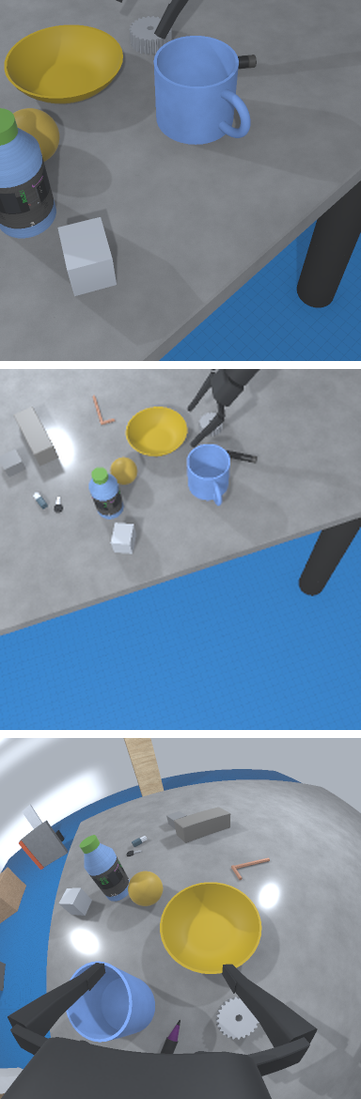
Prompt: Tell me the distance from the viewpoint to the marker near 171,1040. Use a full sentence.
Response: The range from the camera to the marker near 171,1040 is 0.163 m.

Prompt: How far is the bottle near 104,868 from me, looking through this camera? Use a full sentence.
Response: The distance between the lens and the bottle near 104,868 is 0.233 m.

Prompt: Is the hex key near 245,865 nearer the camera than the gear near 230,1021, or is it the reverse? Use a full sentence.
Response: Of the gear near 230,1021 and the hex key near 245,865, the one nearer the lens is the gear.

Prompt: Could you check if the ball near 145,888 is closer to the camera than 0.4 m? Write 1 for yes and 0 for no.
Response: 1

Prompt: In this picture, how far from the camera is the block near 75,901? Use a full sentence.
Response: The camera is separated from the block near 75,901 by 0.266 m.

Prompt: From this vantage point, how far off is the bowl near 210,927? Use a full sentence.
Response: The bowl near 210,927 has a depth from the camera of 0.242 m.

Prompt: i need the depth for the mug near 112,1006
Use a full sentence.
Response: Relative to the camera, the mug near 112,1006 sits at a depth of 0.202 m.

